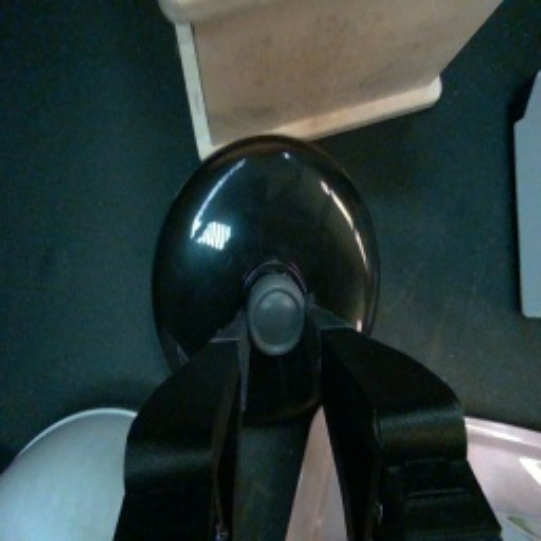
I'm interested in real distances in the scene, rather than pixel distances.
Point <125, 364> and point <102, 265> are 1.6 in apart.
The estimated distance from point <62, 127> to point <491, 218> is 9.6 in.
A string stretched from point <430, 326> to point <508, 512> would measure 3.5 in.
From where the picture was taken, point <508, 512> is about 7.3 in away.
